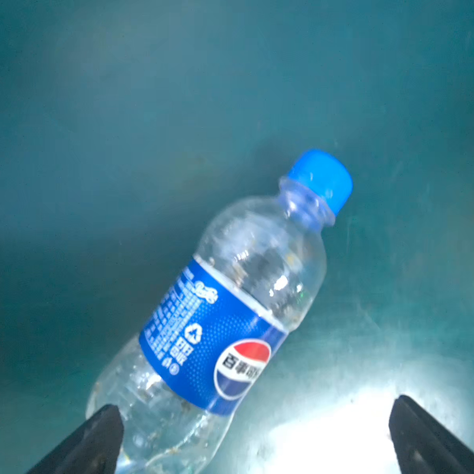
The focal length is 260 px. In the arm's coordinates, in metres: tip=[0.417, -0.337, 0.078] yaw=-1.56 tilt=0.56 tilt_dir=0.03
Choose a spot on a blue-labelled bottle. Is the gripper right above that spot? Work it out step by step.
Blue-labelled bottle: pixel (179, 377)
Where the gripper would land: (253, 394)
Gap right in the image ≈ -0.027 m
Gap up in the image ≈ 0.007 m
Image right, in the arm's axes = (cos(yaw), sin(yaw)) = (cos(-1.56), sin(-1.56)) = (0.011, -1.000)
Image up, in the arm's axes = (-sin(yaw), cos(yaw)) = (1.000, 0.011)
Move = gap right × image right + gap up × image up = -0.027 × (0.011, -1.000) + 0.007 × (1.000, 0.011) = (0.007, 0.027) m
New position = tip + move = (0.417, -0.337) + (0.007, 0.027) = (0.424, -0.310) m
Distance to move = √(0.007² + 0.027²) = 0.028 m
Lined up (within 0.02 m)? 0.028 ≥ 0.02, so no
